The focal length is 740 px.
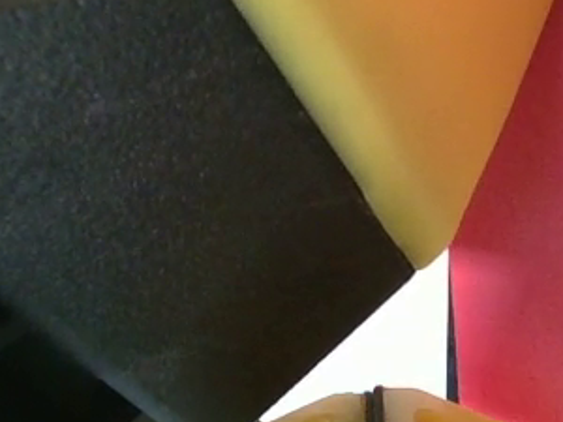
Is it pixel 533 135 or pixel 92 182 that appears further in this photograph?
pixel 533 135

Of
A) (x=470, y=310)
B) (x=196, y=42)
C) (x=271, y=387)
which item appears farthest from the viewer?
(x=470, y=310)

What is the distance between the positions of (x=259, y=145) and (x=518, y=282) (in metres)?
0.053

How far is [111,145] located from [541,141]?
0.177ft

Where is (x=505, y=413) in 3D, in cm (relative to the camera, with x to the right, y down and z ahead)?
(3.3, 3.0, 10.7)

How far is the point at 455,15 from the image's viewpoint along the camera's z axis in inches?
2.49

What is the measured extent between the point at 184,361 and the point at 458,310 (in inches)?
2.00

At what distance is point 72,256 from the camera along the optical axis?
0.206 feet

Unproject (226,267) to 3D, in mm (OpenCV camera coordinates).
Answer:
(-5, 5, 66)

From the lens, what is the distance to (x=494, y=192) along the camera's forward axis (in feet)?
0.316

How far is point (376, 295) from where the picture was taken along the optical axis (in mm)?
72

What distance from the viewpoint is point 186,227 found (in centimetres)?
6.3

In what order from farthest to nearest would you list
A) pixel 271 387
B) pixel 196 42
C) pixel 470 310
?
pixel 470 310 > pixel 271 387 > pixel 196 42

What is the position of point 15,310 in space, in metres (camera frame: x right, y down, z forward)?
(-0.022, 0.008, 0.066)

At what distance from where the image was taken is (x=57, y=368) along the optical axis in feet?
0.290

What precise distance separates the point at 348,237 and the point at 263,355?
0.016 meters

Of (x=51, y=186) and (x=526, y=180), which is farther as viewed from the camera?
(x=526, y=180)

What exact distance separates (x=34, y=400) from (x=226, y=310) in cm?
3.3

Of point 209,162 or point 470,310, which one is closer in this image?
point 209,162

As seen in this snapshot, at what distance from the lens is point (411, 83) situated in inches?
2.40

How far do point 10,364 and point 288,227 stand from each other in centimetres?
4.0

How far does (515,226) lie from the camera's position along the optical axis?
95 millimetres

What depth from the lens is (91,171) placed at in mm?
58
